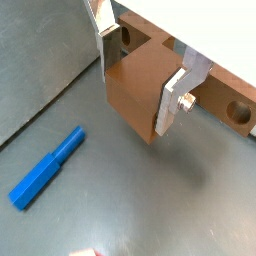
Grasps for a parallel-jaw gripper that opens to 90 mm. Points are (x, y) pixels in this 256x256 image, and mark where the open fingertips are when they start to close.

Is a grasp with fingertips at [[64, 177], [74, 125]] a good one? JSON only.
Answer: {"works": false, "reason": "slips"}

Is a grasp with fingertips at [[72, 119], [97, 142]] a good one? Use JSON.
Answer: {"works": false, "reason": "off_balance"}

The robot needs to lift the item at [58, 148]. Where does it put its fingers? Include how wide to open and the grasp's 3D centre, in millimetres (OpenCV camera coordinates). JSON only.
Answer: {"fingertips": [[37, 157], [63, 188]], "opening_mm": 54, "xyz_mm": [-96, 42, 200]}

